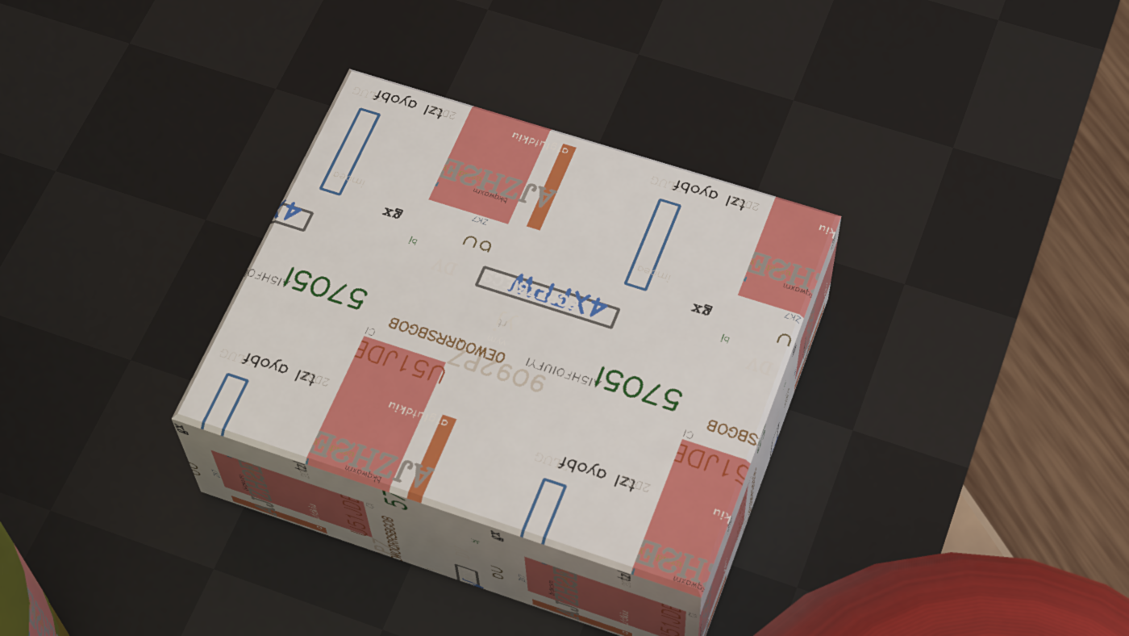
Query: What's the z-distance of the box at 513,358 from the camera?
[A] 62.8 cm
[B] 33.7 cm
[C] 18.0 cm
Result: B
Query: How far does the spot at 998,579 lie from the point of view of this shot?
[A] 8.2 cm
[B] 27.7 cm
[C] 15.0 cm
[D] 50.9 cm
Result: B
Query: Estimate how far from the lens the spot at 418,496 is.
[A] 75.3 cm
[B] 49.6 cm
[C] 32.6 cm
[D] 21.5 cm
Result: C
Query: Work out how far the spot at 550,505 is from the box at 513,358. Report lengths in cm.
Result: 2.5 cm
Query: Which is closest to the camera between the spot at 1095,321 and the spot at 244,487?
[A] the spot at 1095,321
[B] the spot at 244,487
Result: B
